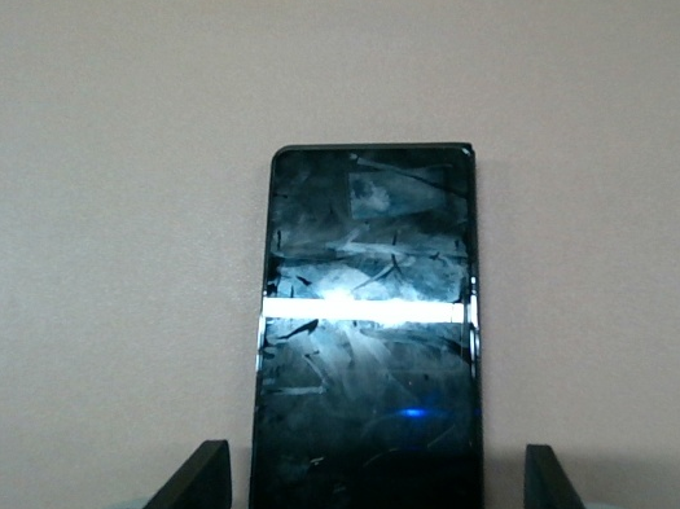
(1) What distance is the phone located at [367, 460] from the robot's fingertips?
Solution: Approximately 1.4 centimeters.
